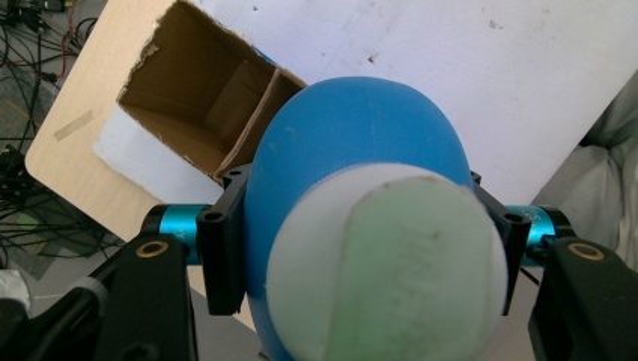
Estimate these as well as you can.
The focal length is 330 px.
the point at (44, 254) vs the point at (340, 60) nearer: The point at (340, 60)
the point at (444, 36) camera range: 383 mm
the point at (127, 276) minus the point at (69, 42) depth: -1058 mm
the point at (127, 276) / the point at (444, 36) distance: 414 mm
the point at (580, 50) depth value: 373 mm
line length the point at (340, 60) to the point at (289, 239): 371 mm
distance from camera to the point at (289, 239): 60 mm
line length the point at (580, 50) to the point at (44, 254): 1579 mm
